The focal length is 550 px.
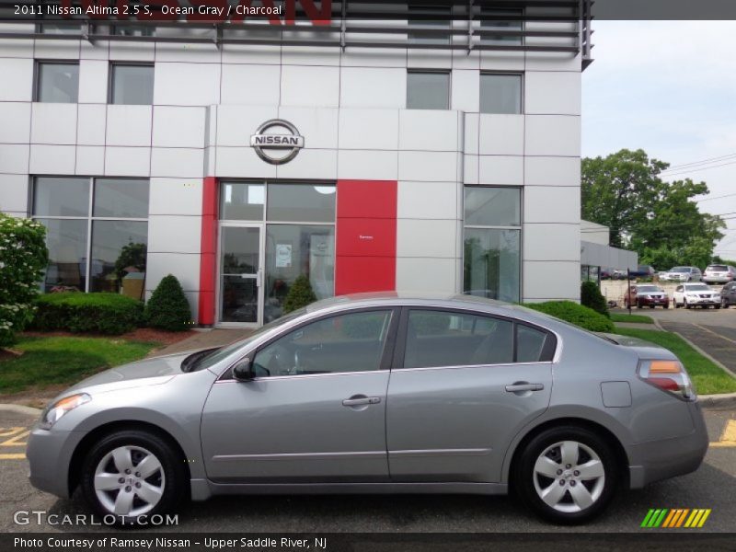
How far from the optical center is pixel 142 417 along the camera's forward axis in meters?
3.50

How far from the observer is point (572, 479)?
353 centimetres

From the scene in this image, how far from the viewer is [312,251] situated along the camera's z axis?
12.6 meters

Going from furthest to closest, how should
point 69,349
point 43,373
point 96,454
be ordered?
point 69,349
point 43,373
point 96,454

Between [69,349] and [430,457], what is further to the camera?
[69,349]

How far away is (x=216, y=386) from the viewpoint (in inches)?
142

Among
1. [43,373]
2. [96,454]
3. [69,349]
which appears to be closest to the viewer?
[96,454]

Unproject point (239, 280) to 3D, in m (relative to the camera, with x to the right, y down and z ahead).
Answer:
(-2.97, 0.10, 12.63)

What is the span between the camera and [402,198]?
1235 cm

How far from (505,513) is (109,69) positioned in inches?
512

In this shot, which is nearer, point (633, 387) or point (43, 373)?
point (633, 387)

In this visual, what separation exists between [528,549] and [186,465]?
7.22ft

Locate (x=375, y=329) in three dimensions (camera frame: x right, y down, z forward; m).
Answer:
(0.05, 0.38, 3.84)

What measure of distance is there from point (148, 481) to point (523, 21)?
42.4 feet

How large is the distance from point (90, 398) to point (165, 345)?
7.05 meters

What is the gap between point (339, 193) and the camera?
12.4 metres

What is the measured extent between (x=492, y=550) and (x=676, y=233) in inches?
2783

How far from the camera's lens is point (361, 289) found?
1226 centimetres

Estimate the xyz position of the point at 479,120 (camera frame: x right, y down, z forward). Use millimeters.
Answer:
(2575, -3592, 12586)

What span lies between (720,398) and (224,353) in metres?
6.34

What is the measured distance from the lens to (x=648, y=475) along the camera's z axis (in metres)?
3.56

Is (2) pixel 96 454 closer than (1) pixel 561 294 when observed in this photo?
Yes

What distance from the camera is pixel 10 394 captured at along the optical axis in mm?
7160
